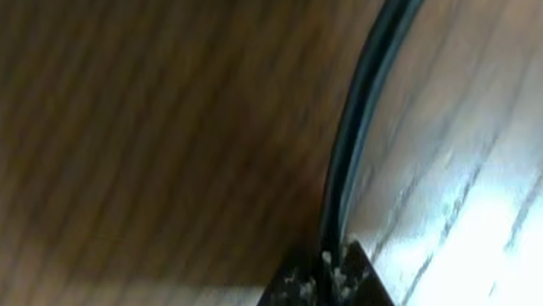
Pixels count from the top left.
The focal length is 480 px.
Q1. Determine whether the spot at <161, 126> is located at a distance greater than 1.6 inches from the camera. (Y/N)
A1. Y

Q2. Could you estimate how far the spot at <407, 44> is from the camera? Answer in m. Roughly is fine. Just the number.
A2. 0.09

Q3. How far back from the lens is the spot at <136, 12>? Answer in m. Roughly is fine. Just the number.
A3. 0.09

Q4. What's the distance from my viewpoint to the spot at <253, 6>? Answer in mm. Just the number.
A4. 86

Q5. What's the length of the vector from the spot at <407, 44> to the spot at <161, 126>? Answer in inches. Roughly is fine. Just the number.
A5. 2

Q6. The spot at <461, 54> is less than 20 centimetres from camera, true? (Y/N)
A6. Y

